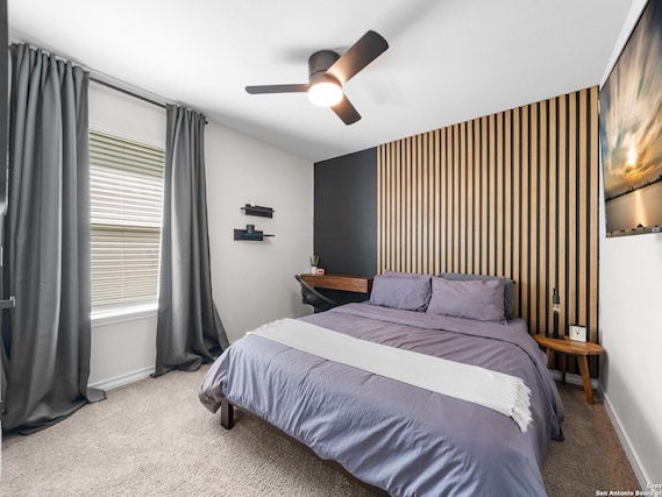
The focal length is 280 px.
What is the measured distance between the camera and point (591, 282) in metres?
2.50

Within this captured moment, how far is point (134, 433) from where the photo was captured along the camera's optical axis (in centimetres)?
182

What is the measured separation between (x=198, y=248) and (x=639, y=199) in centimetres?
316

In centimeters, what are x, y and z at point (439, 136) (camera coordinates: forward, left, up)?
(329, -123, 127)

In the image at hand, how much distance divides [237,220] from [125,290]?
135 centimetres

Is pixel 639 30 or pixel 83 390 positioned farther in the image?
pixel 83 390

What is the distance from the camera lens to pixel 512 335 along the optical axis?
6.76 feet

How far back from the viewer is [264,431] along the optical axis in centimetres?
187

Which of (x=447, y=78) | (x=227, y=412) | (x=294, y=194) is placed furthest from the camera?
(x=294, y=194)

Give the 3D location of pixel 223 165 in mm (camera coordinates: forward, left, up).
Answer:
(3253, 1242, 953)

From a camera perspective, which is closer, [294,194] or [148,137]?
[148,137]

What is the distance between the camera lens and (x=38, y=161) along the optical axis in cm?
195

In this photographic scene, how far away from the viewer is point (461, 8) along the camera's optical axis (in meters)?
1.66

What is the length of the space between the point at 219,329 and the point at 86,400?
116cm

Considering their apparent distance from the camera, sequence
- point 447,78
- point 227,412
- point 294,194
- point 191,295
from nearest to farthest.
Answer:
point 227,412 → point 447,78 → point 191,295 → point 294,194

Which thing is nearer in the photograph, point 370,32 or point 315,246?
point 370,32

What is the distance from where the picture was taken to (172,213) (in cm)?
266

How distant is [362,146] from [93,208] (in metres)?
3.01

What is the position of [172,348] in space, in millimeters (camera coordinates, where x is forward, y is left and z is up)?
(2667, 1510, -952)

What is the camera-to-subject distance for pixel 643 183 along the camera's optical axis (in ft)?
4.26

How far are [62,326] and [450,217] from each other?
3.64 metres

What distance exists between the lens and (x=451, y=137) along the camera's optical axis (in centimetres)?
320

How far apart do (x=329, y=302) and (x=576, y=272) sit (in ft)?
7.77
